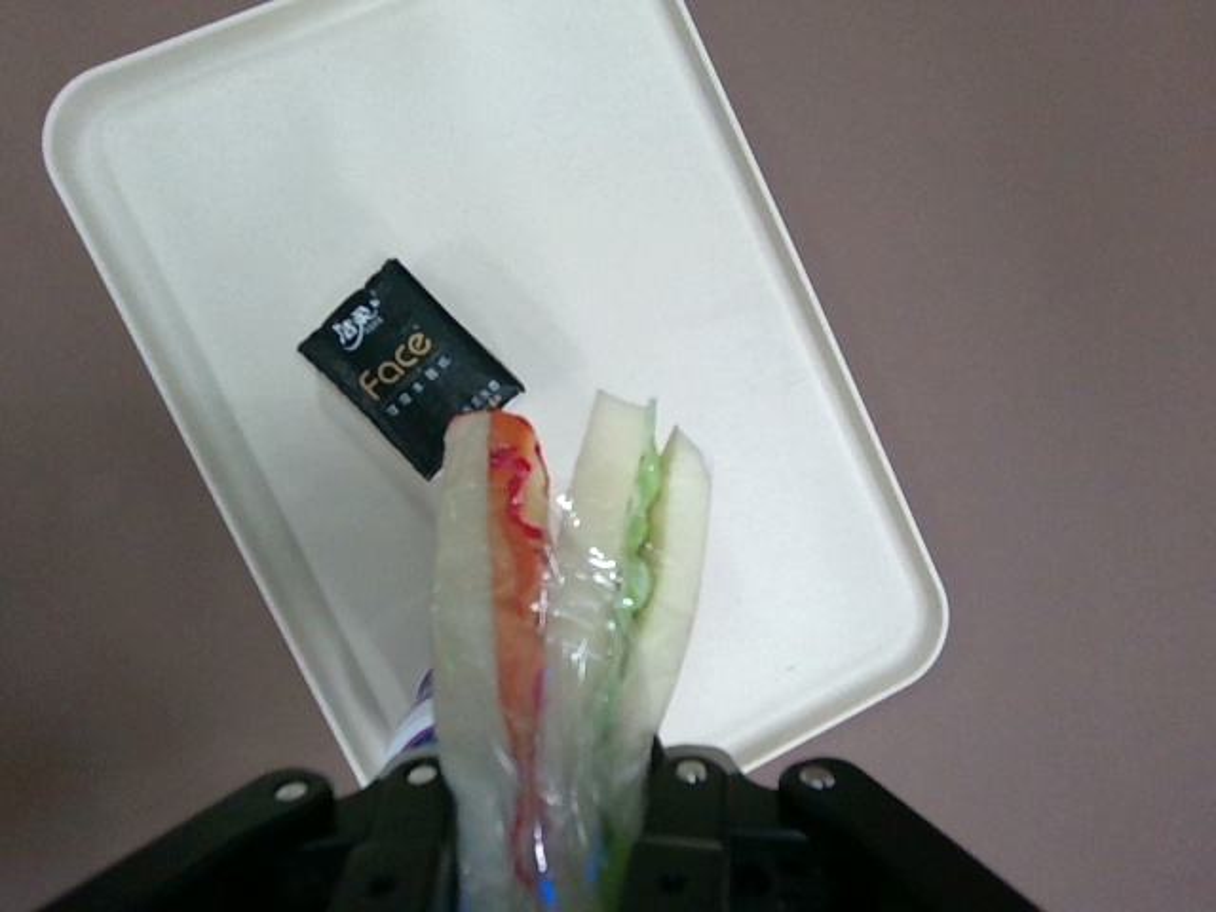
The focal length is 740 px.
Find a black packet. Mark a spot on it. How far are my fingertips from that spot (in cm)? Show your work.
Where the fingertips would meet: at (570, 708), depth ≈ 15.5 cm
Black packet: at (411, 367), depth ≈ 28.7 cm
Ahead = object depth − fingertip depth = 28.7 − 15.5 = 13.2 cm
Right of the fingertips ≈ -7.0 cm
Down from the fingertips ≈ -8.8 cm
Straight-line distance = √(ahead² + right² + down²) = √(13.2² + (-7.0)² + (-8.8)²) = 17.3 cm
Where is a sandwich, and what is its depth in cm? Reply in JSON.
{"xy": [572, 627], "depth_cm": 12.2}
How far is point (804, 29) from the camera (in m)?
0.339
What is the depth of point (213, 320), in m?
0.305
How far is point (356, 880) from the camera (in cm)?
7.9
